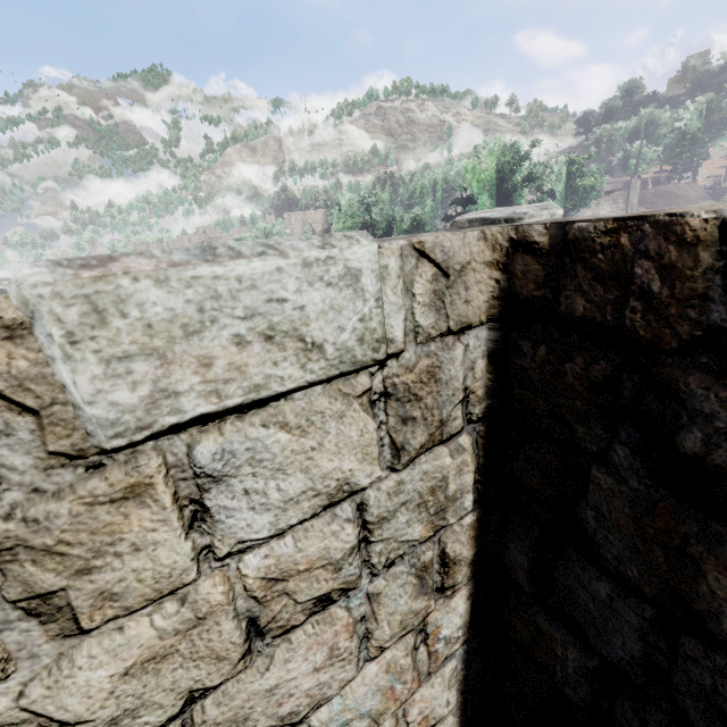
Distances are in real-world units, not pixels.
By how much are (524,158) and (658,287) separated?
3716 centimetres

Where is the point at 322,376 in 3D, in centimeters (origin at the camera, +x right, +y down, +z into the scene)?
(-11, 4, 98)

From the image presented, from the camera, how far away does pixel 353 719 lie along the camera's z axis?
1.50m

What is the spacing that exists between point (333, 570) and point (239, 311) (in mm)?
937

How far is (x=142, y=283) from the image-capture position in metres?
0.71

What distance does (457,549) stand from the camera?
1.62 metres

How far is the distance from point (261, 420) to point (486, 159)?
124 ft

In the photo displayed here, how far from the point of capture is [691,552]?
1.04 metres

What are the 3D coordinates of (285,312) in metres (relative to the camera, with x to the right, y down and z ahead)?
(-0.19, -0.12, 0.89)

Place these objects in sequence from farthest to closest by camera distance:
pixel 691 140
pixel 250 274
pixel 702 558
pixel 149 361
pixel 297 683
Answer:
pixel 691 140
pixel 297 683
pixel 702 558
pixel 250 274
pixel 149 361

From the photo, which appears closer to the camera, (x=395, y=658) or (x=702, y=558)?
(x=702, y=558)

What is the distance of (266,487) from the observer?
1.02 m

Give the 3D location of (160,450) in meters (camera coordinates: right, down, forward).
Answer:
(-0.47, 0.20, 0.84)

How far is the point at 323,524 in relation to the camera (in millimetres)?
1162

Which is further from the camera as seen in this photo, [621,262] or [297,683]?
[297,683]

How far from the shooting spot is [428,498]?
1.42 metres

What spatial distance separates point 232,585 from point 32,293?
0.88 m

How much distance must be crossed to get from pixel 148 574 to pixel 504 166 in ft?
132

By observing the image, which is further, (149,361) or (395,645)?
(395,645)

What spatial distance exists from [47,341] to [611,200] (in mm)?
60631

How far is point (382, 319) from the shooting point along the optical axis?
1.05 m

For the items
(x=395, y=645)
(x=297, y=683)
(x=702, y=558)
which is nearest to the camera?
(x=702, y=558)

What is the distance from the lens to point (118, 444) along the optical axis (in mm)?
760
